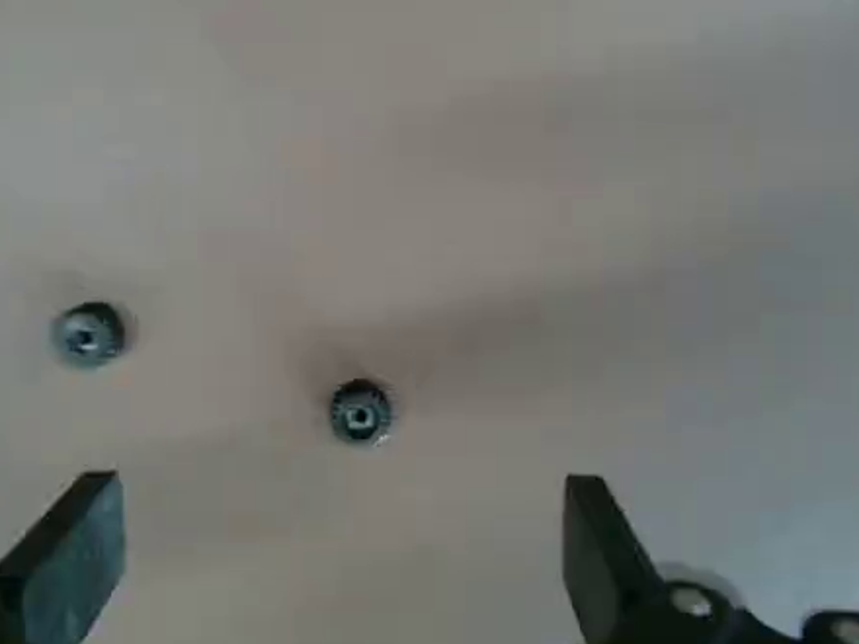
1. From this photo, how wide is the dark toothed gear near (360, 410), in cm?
2.1 cm wide.
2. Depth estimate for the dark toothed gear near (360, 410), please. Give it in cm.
The camera is 26.3 cm from the dark toothed gear near (360, 410).
